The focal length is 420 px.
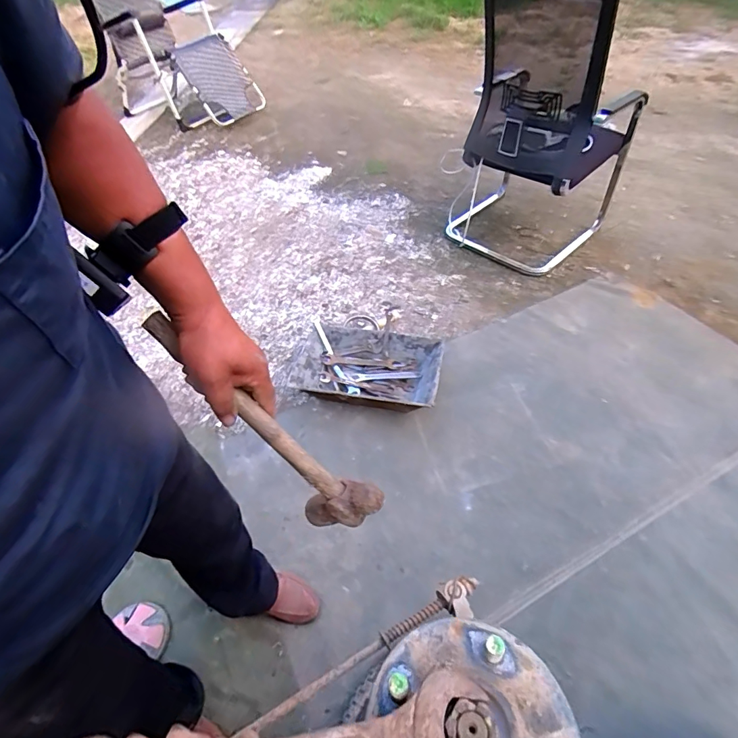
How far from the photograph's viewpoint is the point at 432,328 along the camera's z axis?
5.452 ft

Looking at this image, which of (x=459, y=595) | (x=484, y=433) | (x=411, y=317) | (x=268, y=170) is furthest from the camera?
(x=268, y=170)

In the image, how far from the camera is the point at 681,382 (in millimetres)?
1381

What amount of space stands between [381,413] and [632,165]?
6.463 feet

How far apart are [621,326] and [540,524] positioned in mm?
851

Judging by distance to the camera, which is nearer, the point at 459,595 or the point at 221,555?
the point at 459,595

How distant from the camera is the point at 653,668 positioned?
94.1cm

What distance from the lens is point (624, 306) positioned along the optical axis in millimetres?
1638

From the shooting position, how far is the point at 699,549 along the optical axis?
1.083 m

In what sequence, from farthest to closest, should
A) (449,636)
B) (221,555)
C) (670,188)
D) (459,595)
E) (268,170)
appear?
(268,170) > (670,188) > (221,555) > (459,595) > (449,636)

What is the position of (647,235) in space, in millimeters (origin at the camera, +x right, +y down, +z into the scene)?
(1232, -590, 1877)

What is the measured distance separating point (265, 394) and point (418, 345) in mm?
1107

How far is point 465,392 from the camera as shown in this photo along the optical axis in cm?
142.3

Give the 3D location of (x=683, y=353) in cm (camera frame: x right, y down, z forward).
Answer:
(108.0, -5.2, 145.9)

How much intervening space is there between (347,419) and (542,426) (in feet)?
2.021

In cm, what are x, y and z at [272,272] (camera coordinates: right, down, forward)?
(-45.0, -45.0, 198.7)

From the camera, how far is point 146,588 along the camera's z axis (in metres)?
1.071

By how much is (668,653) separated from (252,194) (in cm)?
258.9

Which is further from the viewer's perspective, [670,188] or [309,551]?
[670,188]

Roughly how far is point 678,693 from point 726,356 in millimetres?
1055

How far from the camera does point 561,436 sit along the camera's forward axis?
130.0 centimetres

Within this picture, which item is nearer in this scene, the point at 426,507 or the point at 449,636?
the point at 449,636

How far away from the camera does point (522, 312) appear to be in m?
1.694
